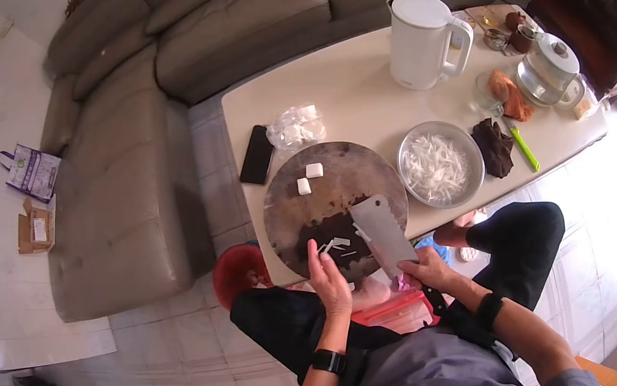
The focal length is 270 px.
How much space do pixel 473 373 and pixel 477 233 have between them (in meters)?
0.432

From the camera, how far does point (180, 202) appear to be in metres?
1.032

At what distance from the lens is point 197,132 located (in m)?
1.348

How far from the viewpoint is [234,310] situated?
60.2 cm

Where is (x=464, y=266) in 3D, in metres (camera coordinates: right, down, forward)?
(0.623, 0.287, 0.927)

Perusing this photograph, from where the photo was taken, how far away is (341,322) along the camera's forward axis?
1.416 feet

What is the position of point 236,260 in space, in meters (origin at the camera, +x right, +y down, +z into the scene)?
(-0.259, 0.239, 0.936)

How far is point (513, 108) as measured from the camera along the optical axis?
0.543m

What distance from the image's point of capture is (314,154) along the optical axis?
626 millimetres

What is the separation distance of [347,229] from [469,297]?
284mm

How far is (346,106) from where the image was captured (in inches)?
27.20

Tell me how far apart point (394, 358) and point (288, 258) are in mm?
315

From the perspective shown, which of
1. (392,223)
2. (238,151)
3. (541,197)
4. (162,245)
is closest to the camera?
(392,223)

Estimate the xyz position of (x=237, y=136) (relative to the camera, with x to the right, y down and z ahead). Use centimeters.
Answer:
(-19.6, -15.9, 73.0)

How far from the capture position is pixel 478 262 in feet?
2.992

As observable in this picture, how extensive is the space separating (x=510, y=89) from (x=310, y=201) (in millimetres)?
611

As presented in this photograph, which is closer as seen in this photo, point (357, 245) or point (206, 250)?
point (357, 245)

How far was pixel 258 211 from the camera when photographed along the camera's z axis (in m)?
0.632

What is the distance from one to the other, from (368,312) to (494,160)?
2.161 feet

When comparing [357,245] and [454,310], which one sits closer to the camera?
[454,310]

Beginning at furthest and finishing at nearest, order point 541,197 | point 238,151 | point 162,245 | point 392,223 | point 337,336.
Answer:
point 541,197 > point 162,245 > point 238,151 > point 392,223 > point 337,336

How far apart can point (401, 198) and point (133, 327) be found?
160.8 cm
